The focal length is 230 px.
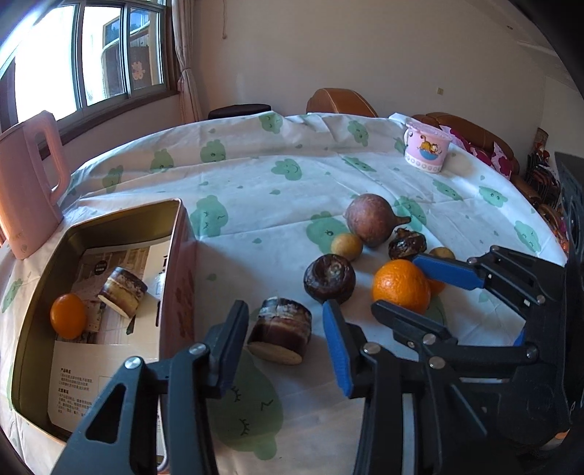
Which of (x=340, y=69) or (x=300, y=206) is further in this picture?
(x=340, y=69)

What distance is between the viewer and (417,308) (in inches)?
4.81

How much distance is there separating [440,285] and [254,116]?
1.301 ft

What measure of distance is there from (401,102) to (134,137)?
8.701 ft

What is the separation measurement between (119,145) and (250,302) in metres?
1.58

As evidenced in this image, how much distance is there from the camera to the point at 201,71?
168.3cm

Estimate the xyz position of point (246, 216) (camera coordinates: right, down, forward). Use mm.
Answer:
(-41, -35, 229)

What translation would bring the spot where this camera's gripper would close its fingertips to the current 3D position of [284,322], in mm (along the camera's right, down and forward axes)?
(-1, 1, -24)

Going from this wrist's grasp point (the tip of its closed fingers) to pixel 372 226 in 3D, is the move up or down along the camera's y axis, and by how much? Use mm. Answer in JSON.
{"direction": "up", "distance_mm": 54}

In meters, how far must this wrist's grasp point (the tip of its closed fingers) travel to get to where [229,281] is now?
0.06

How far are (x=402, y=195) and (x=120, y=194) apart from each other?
0.41 meters

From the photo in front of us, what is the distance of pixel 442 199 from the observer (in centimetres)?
27.8

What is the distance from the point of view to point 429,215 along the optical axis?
240 mm

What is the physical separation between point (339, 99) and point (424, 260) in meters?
1.39

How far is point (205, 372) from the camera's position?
6.6cm

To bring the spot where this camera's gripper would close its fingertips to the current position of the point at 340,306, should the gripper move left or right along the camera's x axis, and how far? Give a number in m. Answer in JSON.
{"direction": "right", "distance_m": 0.040}

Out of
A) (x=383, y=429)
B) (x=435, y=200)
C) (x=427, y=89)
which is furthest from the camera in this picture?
(x=427, y=89)

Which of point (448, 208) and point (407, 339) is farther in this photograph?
point (448, 208)

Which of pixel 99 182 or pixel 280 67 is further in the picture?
pixel 280 67

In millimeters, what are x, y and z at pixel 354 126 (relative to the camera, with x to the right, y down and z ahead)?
(139, -250, 387)

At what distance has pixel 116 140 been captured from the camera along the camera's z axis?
1.01m

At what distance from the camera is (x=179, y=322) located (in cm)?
11.3

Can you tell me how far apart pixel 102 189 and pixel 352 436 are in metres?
0.44

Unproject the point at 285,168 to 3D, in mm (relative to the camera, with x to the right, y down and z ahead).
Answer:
(0, -122, 319)

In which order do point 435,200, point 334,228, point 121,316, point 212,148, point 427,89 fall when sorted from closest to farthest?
point 121,316 → point 334,228 → point 435,200 → point 212,148 → point 427,89

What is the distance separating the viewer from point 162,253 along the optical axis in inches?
7.32

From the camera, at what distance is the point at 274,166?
32.2 cm
